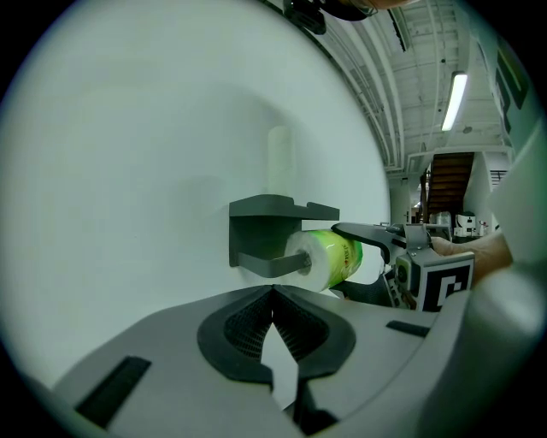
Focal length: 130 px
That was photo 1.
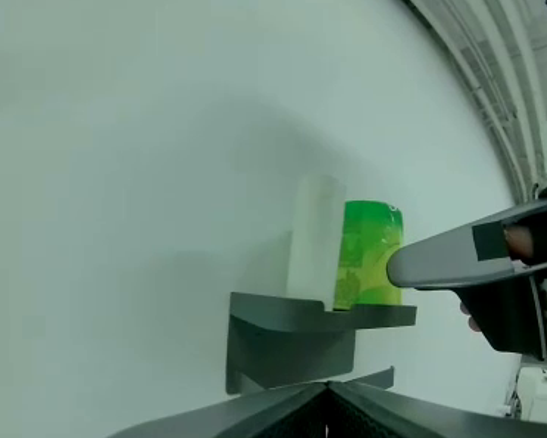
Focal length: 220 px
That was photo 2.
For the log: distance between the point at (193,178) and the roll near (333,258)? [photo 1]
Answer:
Estimated: 20.9 centimeters.
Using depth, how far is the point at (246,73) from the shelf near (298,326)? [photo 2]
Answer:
I'd say 28.4 centimeters.
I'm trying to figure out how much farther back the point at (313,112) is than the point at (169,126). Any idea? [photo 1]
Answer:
21.5 centimeters.
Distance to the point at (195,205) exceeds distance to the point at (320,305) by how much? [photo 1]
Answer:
The point at (195,205) is 9.2 centimeters farther back.
